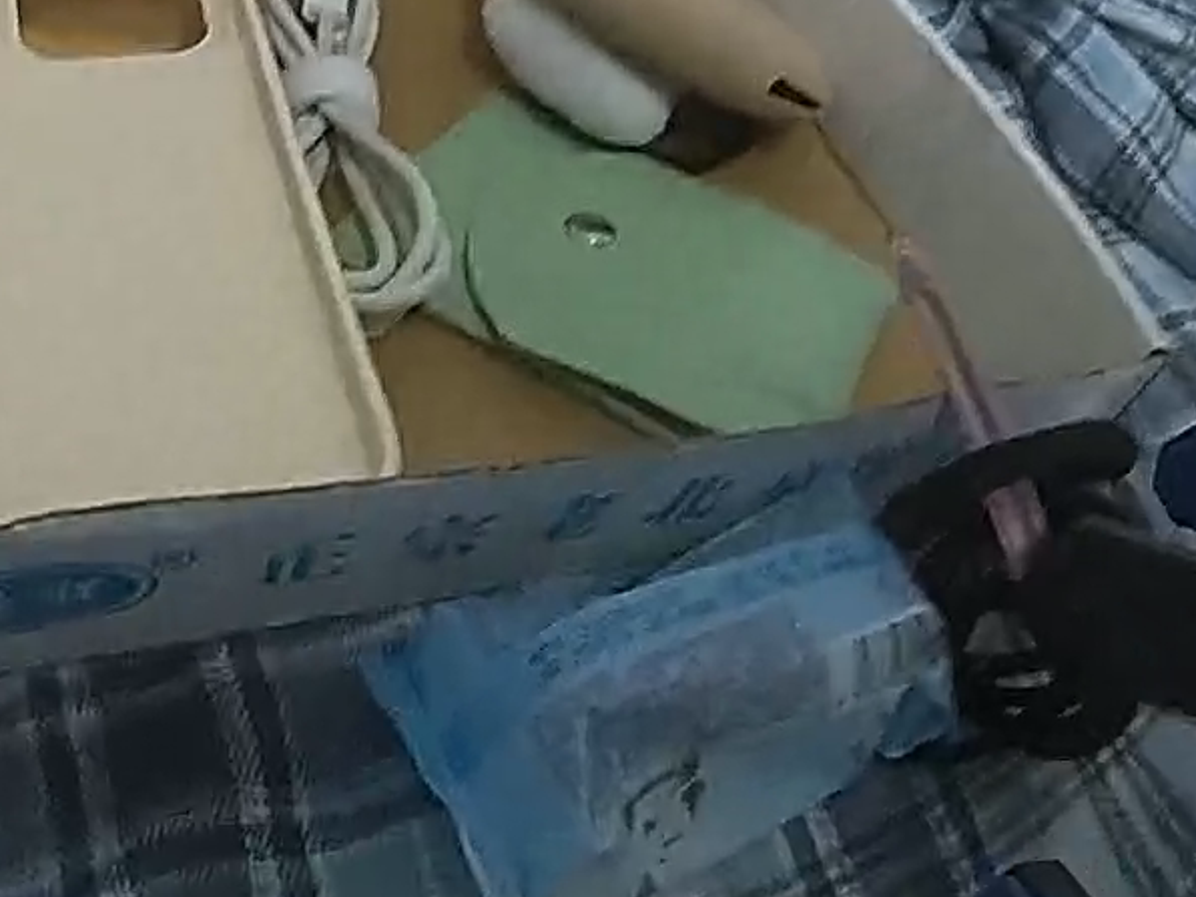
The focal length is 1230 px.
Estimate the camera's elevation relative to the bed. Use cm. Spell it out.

Fifteen centimetres.

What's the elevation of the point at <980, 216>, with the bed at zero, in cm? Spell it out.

Two centimetres.

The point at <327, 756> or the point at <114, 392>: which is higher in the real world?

The point at <114, 392>.

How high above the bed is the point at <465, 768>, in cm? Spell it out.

Two centimetres.

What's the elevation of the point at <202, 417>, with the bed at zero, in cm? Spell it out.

Two centimetres.

